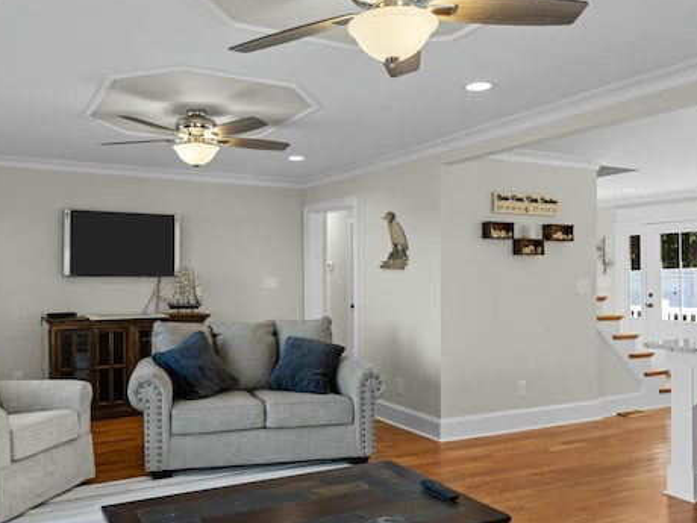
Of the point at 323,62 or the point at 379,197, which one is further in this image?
the point at 379,197

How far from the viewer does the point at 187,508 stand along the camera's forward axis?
227cm

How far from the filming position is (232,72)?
320cm

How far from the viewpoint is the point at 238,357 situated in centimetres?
454

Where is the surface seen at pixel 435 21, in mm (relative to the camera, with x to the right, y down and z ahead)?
(254, -709, 1895)

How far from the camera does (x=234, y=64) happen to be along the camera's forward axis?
309 cm

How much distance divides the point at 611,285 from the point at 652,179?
8.44ft

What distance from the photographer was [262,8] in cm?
248

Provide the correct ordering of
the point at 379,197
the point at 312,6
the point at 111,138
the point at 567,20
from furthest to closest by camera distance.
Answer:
the point at 379,197 → the point at 111,138 → the point at 312,6 → the point at 567,20

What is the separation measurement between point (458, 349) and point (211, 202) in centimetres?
291

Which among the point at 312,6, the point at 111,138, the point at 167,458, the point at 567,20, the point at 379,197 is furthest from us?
the point at 379,197

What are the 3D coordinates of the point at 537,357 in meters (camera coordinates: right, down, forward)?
(1.59, 0.81, 5.47)

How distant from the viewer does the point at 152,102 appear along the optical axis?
3.75 meters

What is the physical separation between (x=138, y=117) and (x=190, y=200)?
2211 millimetres

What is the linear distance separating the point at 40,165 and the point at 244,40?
11.6ft

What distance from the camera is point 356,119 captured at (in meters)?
4.19

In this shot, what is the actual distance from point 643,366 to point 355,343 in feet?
9.08

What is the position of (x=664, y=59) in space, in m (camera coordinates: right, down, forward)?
(1.50, -0.96, 3.14)

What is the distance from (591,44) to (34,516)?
358cm

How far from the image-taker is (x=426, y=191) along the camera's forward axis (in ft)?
16.9

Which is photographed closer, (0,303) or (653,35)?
(653,35)

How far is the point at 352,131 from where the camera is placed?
4.54 m

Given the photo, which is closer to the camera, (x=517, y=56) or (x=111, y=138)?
(x=517, y=56)
